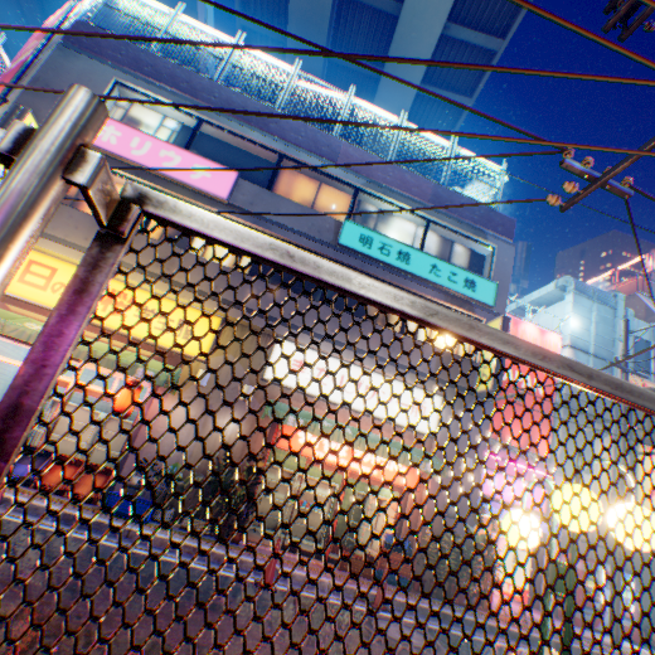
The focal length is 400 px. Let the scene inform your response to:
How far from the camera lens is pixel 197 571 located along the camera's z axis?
22.7ft

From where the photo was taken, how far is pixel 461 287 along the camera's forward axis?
13.6 m

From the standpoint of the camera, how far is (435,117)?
84.7 feet

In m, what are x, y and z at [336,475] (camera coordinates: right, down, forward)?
(0.34, 5.26, 14.07)

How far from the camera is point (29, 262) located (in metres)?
10.6

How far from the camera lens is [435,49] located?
22234 mm

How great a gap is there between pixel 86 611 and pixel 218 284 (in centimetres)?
850

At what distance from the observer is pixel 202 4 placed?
25405 mm

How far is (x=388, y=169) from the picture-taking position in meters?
14.4

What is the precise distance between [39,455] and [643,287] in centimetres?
3171

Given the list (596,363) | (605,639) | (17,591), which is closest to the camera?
(17,591)

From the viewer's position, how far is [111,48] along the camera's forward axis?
42.6ft

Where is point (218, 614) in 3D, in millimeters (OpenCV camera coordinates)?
(-1463, 3861, 5284)

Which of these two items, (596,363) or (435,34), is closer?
(596,363)

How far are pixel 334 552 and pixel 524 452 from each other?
13041 mm

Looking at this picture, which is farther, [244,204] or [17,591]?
[244,204]

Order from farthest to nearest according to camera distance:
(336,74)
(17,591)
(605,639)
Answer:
(336,74) → (605,639) → (17,591)

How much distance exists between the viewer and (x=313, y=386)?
11.5m

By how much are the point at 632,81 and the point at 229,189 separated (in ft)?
35.8

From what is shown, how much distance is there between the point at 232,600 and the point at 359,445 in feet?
16.9

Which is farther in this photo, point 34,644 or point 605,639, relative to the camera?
point 605,639

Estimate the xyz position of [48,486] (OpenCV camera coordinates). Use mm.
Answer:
(-6052, 3473, 8662)

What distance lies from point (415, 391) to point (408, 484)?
107 inches
